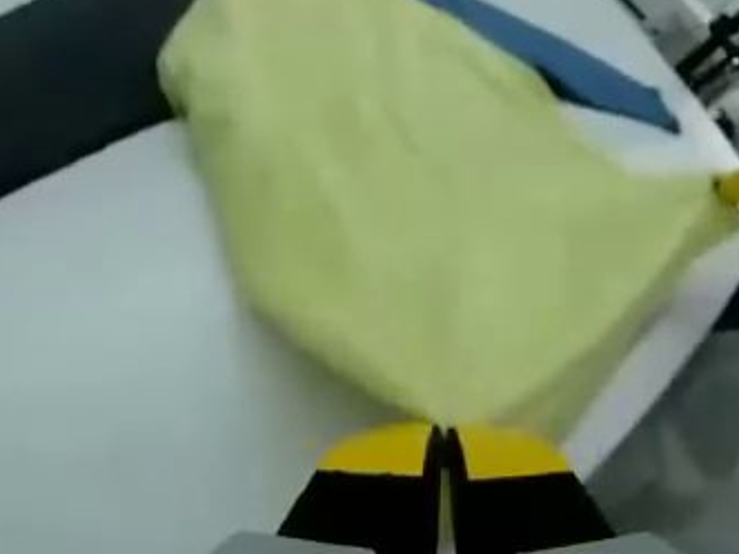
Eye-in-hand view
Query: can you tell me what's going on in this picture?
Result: a gripper is pinching a yellow-green cloth over a white table, with another yellow gripper tip holding it at the right and some dark and blue items nearby.
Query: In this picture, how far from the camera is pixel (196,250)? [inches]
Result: 7.6
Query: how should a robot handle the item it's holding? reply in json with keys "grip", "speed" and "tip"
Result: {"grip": "firm pinch near the edge or corner", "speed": "slow and smooth", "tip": "keep it gently stretched so it doesn't bunch up, but don't pull hard"}
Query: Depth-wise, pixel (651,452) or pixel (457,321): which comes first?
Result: pixel (457,321)
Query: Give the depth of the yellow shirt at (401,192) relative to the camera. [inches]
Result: 9.5
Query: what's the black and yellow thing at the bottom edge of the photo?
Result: it's the robot's own gripper, with two yellow-tipped black fingers.
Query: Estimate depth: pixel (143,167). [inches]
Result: 7.8
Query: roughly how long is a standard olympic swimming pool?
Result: 50 metres
